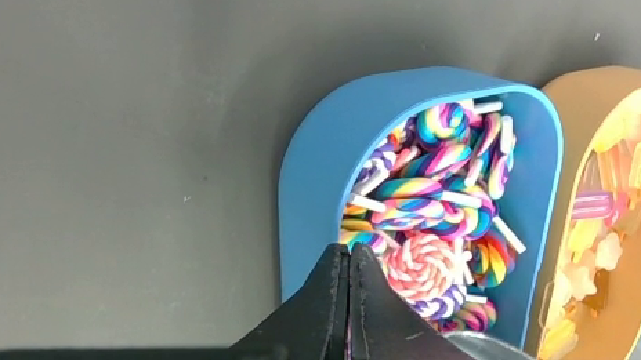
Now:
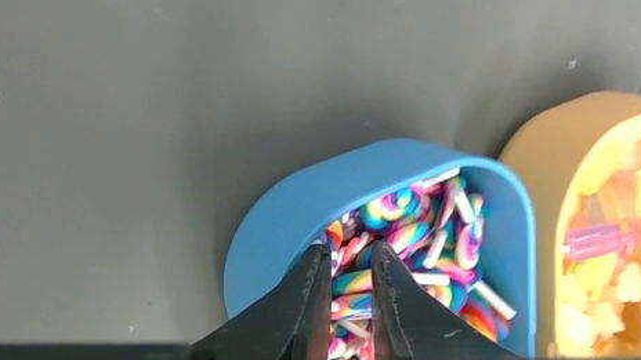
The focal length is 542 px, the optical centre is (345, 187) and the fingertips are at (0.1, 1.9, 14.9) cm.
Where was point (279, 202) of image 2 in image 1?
[342, 105]
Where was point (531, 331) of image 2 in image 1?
[536, 267]
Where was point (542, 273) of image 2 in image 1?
[556, 214]
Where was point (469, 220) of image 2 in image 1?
[506, 150]
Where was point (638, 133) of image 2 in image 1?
out of view
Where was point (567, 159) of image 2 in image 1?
[591, 114]
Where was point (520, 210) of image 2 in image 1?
[551, 149]
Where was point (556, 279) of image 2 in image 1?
[565, 223]
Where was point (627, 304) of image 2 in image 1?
[600, 272]
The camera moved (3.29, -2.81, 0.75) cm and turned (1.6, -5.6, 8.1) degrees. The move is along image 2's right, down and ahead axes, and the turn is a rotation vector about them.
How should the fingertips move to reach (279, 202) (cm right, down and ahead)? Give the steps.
Match in image 1: (342, 105)
Lens distortion: small
With the camera's turn undone = (342, 105) rotated by (-1.6, 5.6, -8.1) degrees = (384, 118)
Parallax in x = 384 - 279 = 105 px
Pixels from centre = 384 - 345 = 39 px
Depth = (focal length × move right - pixels from centre × move ahead) / parallax = (542 × 3.29 - 39 × 0.75) / 105 = (1783.18 - 29.25) / 105 = 1753.93 / 105 = 16.7 cm
Right of the camera = (x - centre x) × depth / focal length = (279 - 345) × 16.7 / 542 = -2.0 cm
Down from the camera = (y - centre y) × depth / focal length = (202 - 187) × 16.7 / 542 = 0.5 cm
Offset = (right, down, depth) - fingertips = (-2.0, 0.5, 16.7) - (0.1, 1.9, 14.9) = (-2.1, -1.4, 1.8) cm
Is that point where the fingertips would close? no
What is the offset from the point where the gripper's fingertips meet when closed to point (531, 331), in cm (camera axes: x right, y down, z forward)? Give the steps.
Match in image 1: (536, 267)
Lens distortion: small
With the camera's turn undone = (536, 267) rotated by (-1.6, 5.6, -8.1) degrees = (610, 253)
Parallax in x = 610 - 531 = 79 px
Pixels from centre = 610 - 345 = 265 px
Depth = (focal length × move right - pixels from centre × move ahead) / parallax = (542 × 3.29 - 265 × 0.75) / 79 = (1783.18 - 198.75) / 79 = 1584.43 / 79 = 20.1 cm
Right of the camera = (x - centre x) × depth / focal length = (531 - 345) × 20.1 / 542 = 6.9 cm
Down from the camera = (y - centre y) × depth / focal length = (331 - 187) × 20.1 / 542 = 5.3 cm
Offset = (right, down, depth) - fingertips = (6.9, 5.3, 20.1) - (0.1, 1.9, 14.9) = (6.8, 3.4, 5.2) cm
Is that point where the fingertips would close? no
